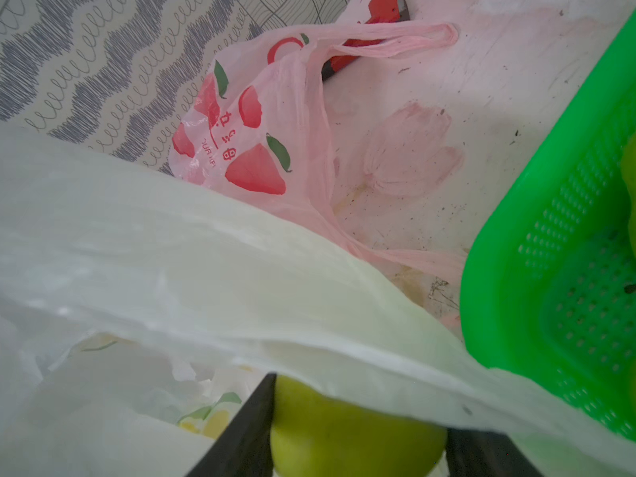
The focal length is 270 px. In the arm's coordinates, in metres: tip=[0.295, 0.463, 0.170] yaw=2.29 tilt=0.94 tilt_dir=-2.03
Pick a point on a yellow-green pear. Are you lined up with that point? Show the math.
Yellow-green pear: at (349, 425)
Going straight down, the gripper lands at: (357, 385)
Error right in the image ≈ 0.007 m (measured in the arm's xy plane; from this camera angle, the point appears left of the landing spot)
Error up in the image ≈ -0.007 m
Image right, in the arm's axes = (cos(yaw), sin(yaw)) = (cos(2.29), sin(2.29)) = (-0.659, 0.752)
Image up, in the arm's axes = (-sin(yaw), cos(yaw)) = (-0.752, -0.659)
Move = error right · image right + error up · image up = 0.007 · (-0.659, 0.752) + (-0.007) · (-0.752, -0.659) = (0.001, 0.010) m
Goal = tip + move = (0.295, 0.463) + (0.001, 0.010) = (0.296, 0.473) m
Length of the move = √(0.001² + 0.010²) = 0.010 m
Lined up (within 0.02 m)? 0.010 < 0.02, so yes
